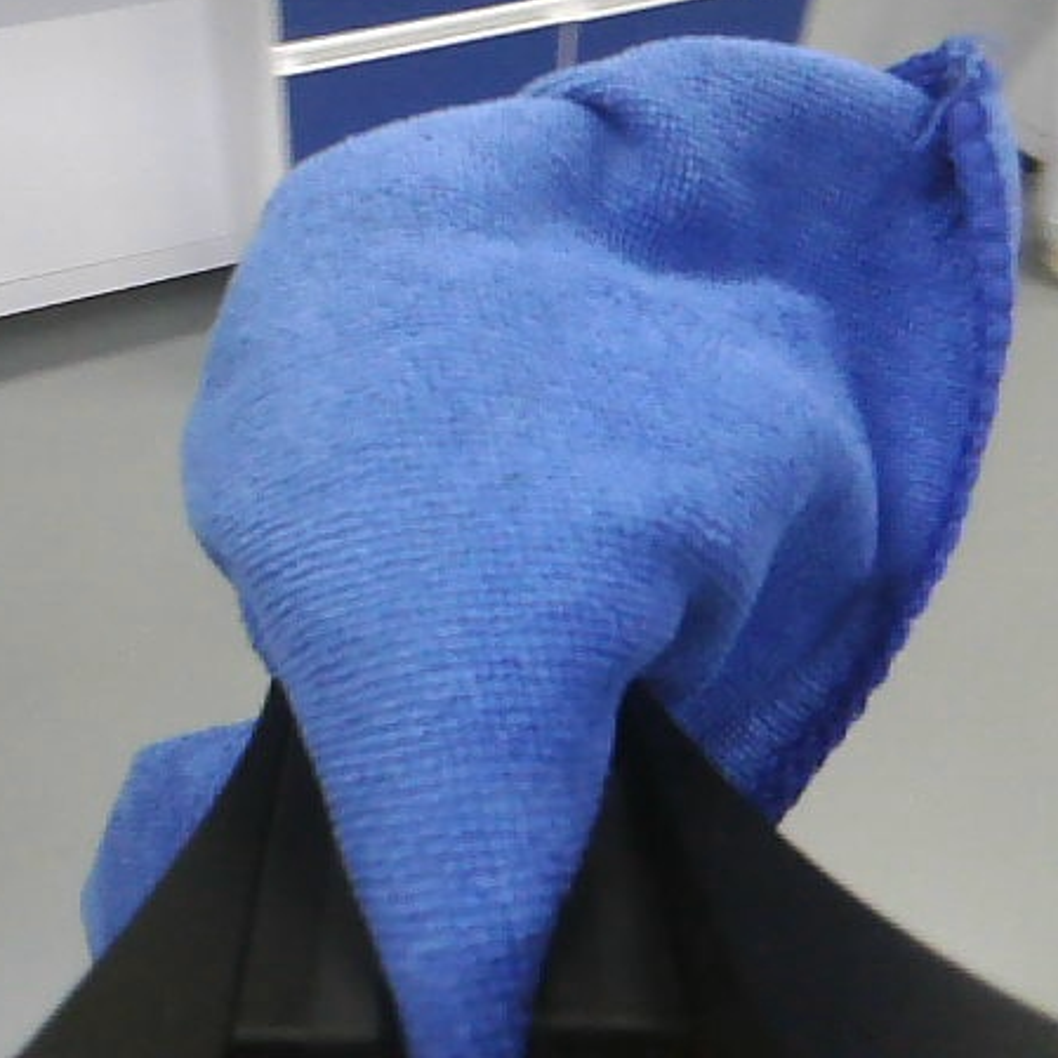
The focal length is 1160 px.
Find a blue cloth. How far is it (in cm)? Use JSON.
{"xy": [606, 368], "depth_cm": 11.2}
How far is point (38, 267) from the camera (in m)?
1.840
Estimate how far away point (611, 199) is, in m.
0.117
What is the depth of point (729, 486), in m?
0.110
